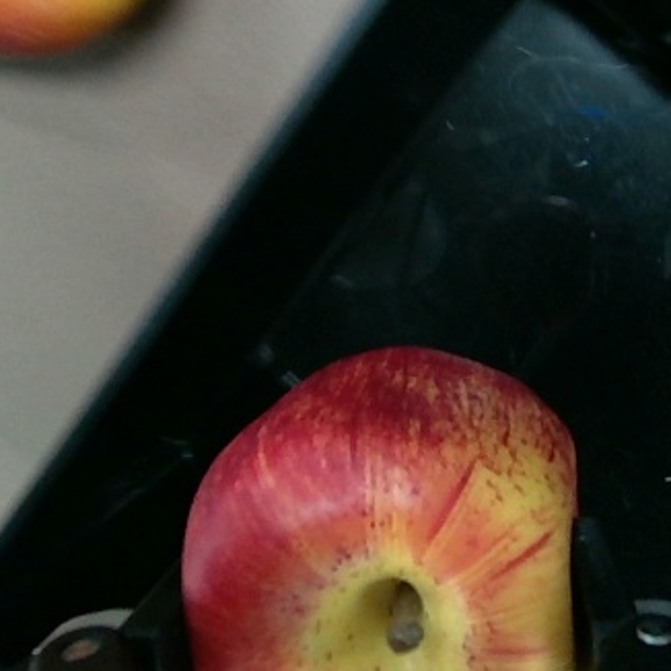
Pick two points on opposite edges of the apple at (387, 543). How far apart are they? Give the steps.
Real size: about 6.1 cm
Edges: (186, 543), (569, 543)
Size in pixels = 569 - 186 = 383 px
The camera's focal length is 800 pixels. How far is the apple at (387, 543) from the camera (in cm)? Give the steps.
Depth = focal length * real size / size in pixels = 800 * 6.1 / 383 = 12.7 cm
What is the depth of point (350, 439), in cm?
12.5
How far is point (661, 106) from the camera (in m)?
0.243
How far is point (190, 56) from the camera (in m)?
0.267
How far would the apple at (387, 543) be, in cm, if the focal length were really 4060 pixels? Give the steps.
Depth = focal length * real size / size in pixels = 4060 * 6.1 / 383 = 64.7 cm
